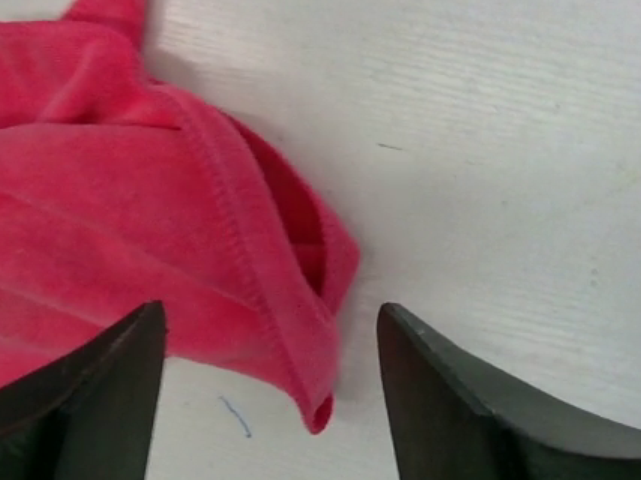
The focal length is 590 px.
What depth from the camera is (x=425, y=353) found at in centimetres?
10.7

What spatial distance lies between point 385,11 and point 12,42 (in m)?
0.157

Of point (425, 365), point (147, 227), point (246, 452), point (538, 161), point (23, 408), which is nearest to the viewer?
point (23, 408)

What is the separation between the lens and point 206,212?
223mm

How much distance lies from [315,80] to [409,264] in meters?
0.088

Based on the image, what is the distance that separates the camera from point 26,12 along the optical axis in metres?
0.268

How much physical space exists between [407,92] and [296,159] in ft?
0.178

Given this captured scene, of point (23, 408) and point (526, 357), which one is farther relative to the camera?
point (526, 357)

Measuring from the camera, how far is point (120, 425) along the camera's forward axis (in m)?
0.103

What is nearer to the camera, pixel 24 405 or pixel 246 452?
pixel 24 405

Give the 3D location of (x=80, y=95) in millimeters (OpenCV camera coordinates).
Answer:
(-97, -59, 233)

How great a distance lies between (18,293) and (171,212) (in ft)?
0.249

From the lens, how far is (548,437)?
68 millimetres

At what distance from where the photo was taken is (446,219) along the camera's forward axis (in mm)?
251

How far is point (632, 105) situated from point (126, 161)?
0.195 m

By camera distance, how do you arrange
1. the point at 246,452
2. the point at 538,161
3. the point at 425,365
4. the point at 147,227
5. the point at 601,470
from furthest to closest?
the point at 246,452
the point at 538,161
the point at 147,227
the point at 425,365
the point at 601,470

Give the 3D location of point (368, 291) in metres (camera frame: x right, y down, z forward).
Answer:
(0.021, 0.023, 0.261)

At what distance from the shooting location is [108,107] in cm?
23.5

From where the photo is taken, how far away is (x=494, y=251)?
250 mm

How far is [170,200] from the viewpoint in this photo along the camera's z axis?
0.221 m

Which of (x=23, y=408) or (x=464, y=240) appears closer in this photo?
(x=23, y=408)

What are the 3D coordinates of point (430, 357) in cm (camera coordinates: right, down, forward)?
(1.9, 2.1, 10.6)
